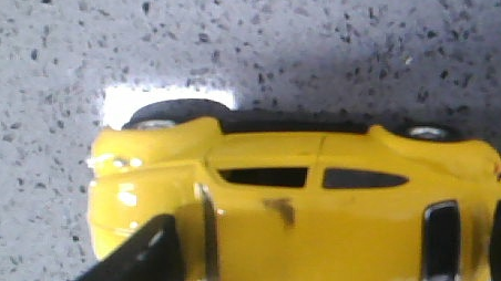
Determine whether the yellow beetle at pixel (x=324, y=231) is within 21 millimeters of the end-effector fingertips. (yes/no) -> yes
